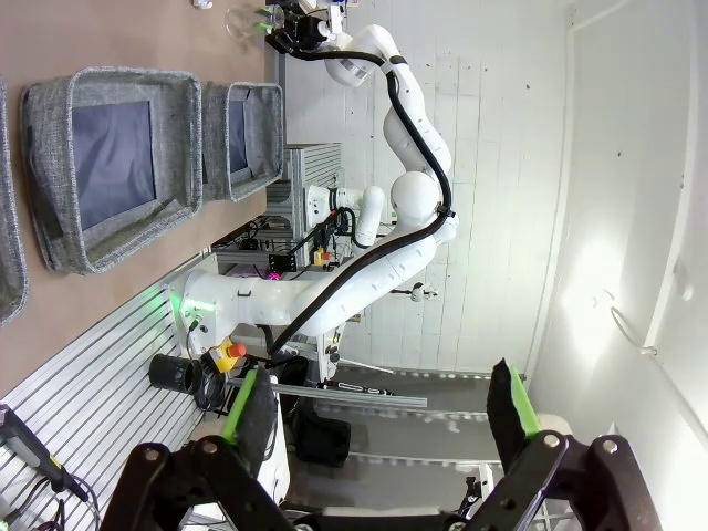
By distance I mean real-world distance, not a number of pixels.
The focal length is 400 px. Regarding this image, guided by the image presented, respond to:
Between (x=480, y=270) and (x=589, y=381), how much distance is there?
1495 millimetres

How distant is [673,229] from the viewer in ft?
5.376

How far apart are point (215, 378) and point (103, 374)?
418 millimetres

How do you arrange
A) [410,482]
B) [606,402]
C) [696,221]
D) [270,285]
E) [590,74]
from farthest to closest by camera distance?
[410,482]
[590,74]
[606,402]
[696,221]
[270,285]

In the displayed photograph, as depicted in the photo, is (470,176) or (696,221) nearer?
(696,221)

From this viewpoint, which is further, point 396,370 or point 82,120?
point 396,370

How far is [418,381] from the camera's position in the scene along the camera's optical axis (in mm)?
4149

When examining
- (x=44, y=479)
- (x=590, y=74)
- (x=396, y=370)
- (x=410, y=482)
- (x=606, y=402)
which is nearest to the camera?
(x=44, y=479)

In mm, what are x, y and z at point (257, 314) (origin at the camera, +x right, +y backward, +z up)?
(-233, -909, -100)

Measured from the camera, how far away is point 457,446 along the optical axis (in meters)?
3.373

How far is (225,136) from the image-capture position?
0.639 metres

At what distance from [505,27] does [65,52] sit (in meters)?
3.545

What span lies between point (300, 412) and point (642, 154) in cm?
300.9

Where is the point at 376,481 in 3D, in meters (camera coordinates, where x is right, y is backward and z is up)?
(0.159, -3.065, -1.765)

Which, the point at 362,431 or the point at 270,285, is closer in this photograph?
the point at 270,285

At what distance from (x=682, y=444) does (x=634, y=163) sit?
166.5cm

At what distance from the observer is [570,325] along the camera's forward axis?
3036 mm

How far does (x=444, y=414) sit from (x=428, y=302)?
3.674ft

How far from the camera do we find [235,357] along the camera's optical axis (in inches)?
41.47

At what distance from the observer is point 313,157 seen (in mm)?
2200

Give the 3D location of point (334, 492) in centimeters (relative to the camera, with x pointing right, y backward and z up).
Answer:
(-19.0, -296.8, -182.1)

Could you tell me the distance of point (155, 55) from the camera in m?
0.516

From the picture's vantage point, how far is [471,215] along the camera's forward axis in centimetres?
353.2
